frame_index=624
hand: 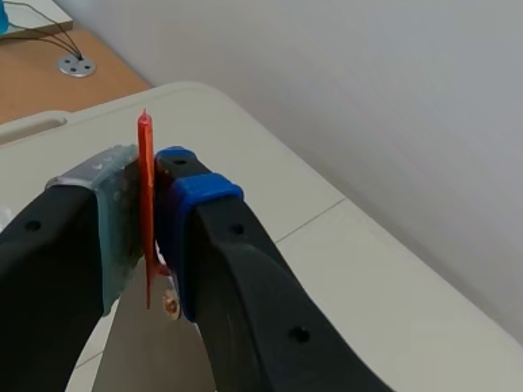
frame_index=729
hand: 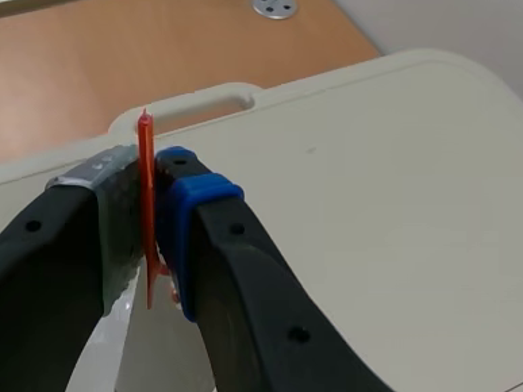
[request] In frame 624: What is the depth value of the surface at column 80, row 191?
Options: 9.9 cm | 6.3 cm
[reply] 9.9 cm
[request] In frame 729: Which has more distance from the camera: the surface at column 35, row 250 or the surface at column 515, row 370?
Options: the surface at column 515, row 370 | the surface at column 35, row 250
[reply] the surface at column 515, row 370
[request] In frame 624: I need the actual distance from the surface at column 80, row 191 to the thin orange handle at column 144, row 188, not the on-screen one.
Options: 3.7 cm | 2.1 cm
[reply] 2.1 cm
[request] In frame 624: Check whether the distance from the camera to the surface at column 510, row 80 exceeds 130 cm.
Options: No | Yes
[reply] No
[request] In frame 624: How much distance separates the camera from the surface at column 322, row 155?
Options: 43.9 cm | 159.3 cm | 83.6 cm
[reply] 83.6 cm
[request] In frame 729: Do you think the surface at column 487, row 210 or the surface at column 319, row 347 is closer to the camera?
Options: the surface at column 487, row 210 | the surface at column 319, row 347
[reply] the surface at column 319, row 347
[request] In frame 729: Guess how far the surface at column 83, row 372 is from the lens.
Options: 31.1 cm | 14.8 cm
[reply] 31.1 cm
